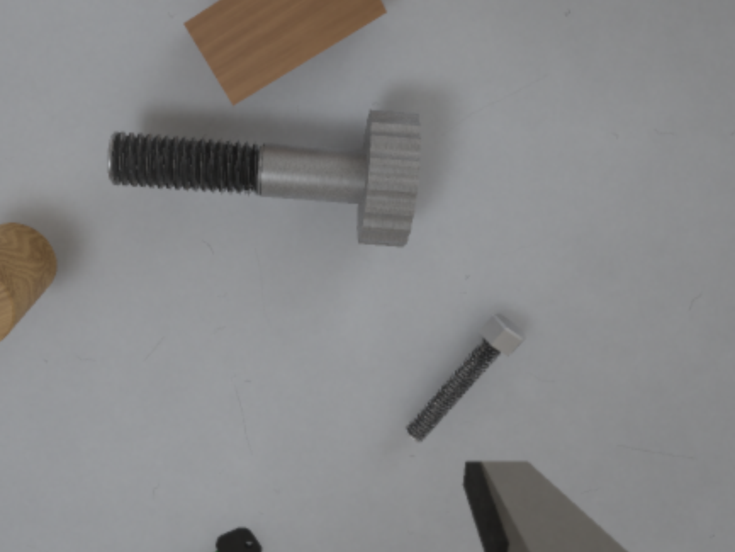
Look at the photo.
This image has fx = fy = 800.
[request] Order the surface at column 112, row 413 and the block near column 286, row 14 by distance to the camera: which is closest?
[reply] The block near column 286, row 14
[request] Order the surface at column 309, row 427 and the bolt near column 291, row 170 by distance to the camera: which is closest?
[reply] The bolt near column 291, row 170
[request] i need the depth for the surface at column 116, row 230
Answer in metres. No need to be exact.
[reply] 0.32 metres
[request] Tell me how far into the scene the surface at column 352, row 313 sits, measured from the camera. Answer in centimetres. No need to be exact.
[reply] 34 centimetres
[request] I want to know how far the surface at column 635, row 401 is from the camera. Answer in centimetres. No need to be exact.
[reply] 36 centimetres
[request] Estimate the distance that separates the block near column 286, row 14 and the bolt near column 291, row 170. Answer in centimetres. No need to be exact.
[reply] 5 centimetres
